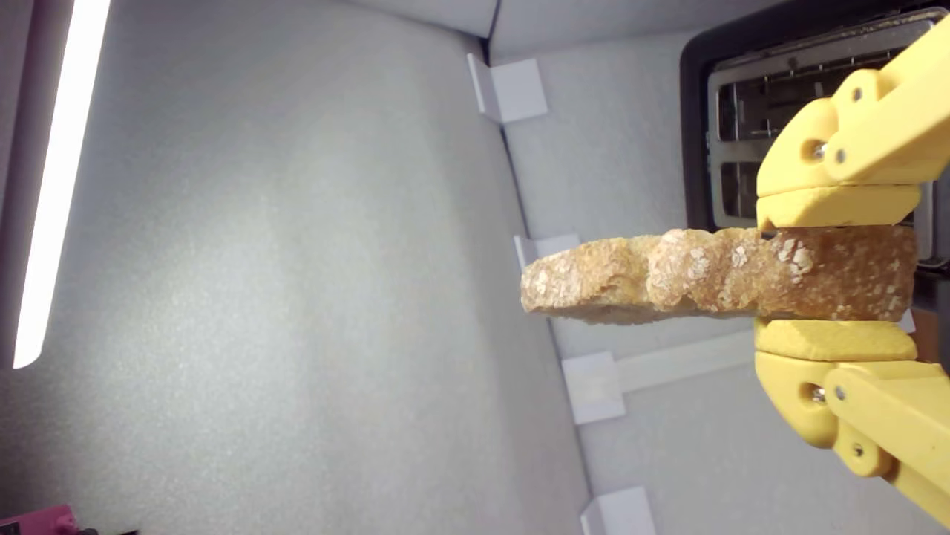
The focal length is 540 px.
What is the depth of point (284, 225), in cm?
45.4
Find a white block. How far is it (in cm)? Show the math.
Location: (591, 380)
Endpoints: (587, 355), (600, 419)
Apparent size = √((600 − 587)² + (419 − 355)²) = 65 px
Actual size ≈ 8.0 cm
Distance = focal length × actual size ÷ apparent size = 540 × 8.0 ÷ 65 = 66.5 cm
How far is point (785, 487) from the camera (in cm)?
69.3
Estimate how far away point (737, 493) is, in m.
0.685
